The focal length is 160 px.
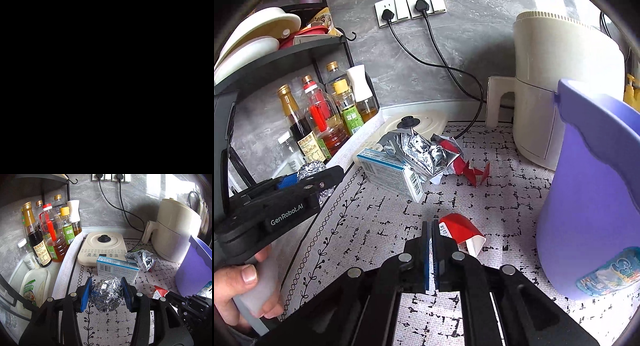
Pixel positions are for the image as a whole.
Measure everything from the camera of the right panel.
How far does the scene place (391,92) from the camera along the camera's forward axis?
1.377ft

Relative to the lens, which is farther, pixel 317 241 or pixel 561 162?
pixel 317 241

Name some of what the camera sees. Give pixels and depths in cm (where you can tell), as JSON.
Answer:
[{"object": "purple bin", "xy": [587, 186]}, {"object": "red scrap", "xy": [472, 170], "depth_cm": 24.7}]

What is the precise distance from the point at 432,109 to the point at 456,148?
0.802ft

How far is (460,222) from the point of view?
0.166 metres

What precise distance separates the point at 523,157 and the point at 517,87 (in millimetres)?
128

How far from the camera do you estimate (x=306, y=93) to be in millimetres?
254

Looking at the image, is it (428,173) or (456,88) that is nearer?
(428,173)

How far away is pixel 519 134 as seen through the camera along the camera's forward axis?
243mm

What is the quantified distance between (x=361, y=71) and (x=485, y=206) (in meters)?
0.421

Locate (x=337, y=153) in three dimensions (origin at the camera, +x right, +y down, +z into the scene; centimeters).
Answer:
(-20.1, -6.6, 32.4)

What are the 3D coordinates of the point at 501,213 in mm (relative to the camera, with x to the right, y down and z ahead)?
(97, 40, 194)

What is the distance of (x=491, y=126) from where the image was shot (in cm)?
31.2

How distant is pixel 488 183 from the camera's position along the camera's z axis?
234mm

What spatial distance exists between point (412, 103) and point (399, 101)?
0.148ft

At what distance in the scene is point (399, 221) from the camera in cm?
21.7

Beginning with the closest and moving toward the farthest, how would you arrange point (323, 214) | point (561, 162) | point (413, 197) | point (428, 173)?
1. point (561, 162)
2. point (428, 173)
3. point (413, 197)
4. point (323, 214)

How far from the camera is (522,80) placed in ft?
0.590
